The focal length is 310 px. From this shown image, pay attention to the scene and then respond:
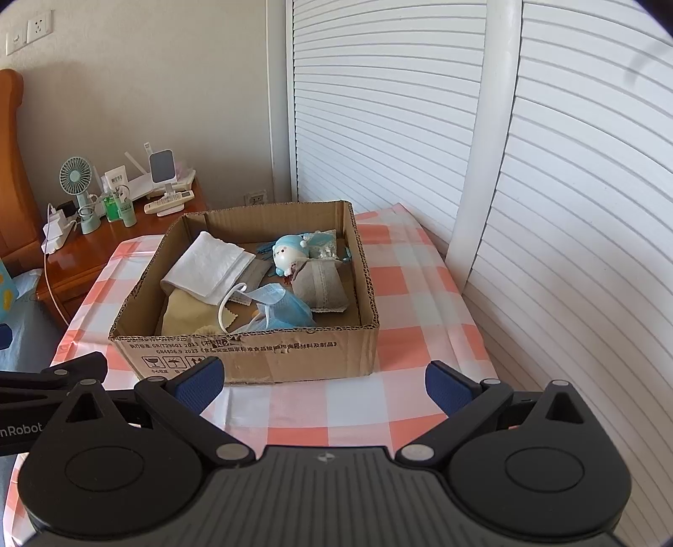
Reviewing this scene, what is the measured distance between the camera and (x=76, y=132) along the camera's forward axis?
634 millimetres

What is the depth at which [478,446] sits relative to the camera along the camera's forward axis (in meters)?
0.055

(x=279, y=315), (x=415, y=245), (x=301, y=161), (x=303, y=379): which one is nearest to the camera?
(x=279, y=315)

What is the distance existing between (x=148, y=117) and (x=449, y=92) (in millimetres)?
842

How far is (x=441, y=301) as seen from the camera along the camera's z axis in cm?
38.1

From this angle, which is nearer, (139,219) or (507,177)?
(507,177)

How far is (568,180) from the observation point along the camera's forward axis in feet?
0.780

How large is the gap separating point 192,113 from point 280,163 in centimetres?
35.7

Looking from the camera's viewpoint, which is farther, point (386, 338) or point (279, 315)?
point (386, 338)

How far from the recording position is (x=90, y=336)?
0.336 metres

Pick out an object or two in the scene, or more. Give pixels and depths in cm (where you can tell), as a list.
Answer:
- small blue-and-white plush toy (288, 253): 38.0 cm
- blue face mask (282, 305): 25.9 cm
- open cardboard box (269, 358): 26.8 cm
- grey lace-trimmed pouch (322, 286)
- folded white towel (206, 263): 36.9 cm
- yellow cloth (185, 316): 31.5 cm

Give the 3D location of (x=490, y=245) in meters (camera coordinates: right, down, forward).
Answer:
(0.220, -0.058, 0.372)

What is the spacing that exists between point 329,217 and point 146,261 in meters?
0.307

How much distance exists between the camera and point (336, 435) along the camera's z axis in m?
0.260

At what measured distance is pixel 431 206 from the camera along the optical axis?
506 millimetres

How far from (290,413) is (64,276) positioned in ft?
2.067

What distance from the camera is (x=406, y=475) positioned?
50 mm

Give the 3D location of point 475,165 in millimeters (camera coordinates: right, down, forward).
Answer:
(193, -158, 345)
